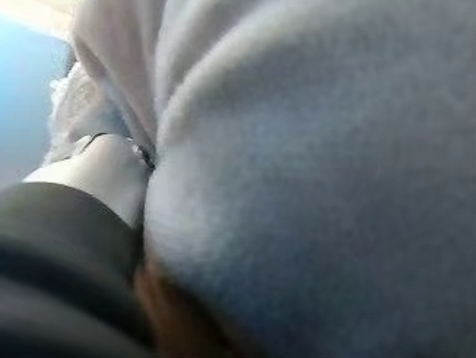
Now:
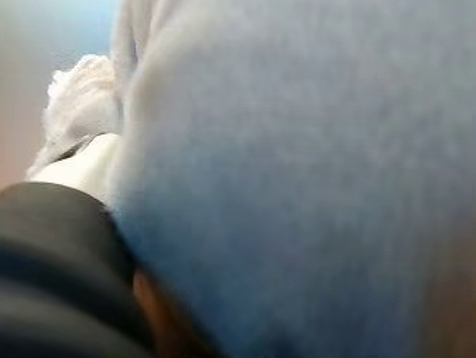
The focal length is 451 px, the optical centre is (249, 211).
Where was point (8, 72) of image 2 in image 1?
out of view
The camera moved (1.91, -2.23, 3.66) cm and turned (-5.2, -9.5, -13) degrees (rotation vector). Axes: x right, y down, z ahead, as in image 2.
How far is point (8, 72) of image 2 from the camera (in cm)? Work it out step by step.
In image 1: out of view, so can't triangulate
Estimated depth ≈ 63.0 cm
